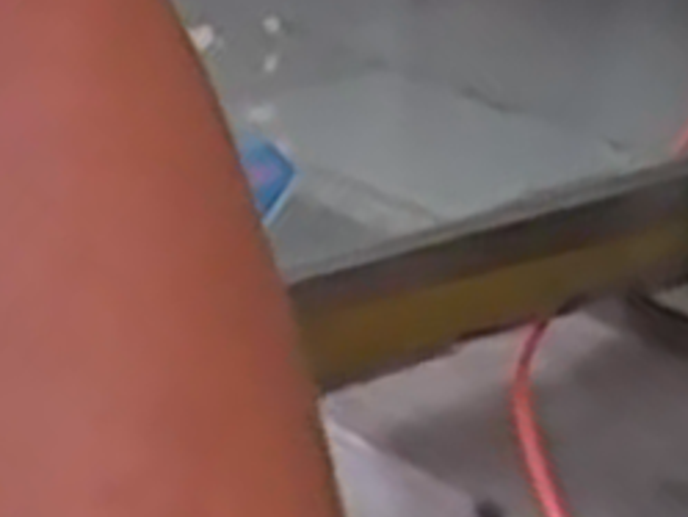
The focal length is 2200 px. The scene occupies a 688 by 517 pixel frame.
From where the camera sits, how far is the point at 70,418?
256 mm

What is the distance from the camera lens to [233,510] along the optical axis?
260mm

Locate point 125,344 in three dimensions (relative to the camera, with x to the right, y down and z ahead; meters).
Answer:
(-0.026, 0.010, 0.263)

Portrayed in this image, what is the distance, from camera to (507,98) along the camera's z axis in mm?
1992

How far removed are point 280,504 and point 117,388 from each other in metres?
0.025

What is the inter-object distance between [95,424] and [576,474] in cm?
122.1

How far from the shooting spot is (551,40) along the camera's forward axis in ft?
6.486

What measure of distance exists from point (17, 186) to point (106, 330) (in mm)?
21

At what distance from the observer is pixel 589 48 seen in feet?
6.268

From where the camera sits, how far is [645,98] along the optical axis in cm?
179.3

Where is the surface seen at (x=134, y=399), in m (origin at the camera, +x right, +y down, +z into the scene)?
(-0.025, 0.017, 0.259)

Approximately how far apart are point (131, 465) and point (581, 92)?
1.657 metres

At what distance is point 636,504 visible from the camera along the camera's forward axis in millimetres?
1432

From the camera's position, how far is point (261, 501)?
0.865 feet

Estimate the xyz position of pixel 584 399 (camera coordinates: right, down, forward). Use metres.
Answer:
(0.169, 0.099, 1.557)

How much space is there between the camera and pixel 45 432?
25.5 cm
